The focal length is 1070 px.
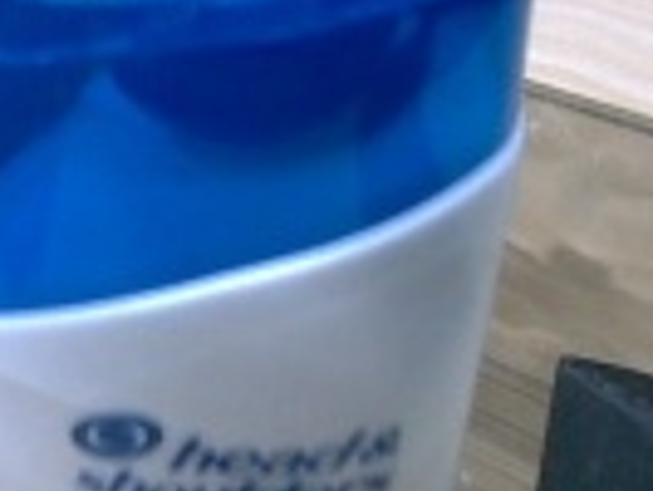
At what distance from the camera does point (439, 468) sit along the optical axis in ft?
0.326

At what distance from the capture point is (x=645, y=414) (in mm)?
90

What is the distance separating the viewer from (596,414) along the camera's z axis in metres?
0.095

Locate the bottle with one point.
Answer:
(243, 316)

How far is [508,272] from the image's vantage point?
0.263 meters

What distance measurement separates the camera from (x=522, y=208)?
248 mm

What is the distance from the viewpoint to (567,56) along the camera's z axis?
0.371 meters
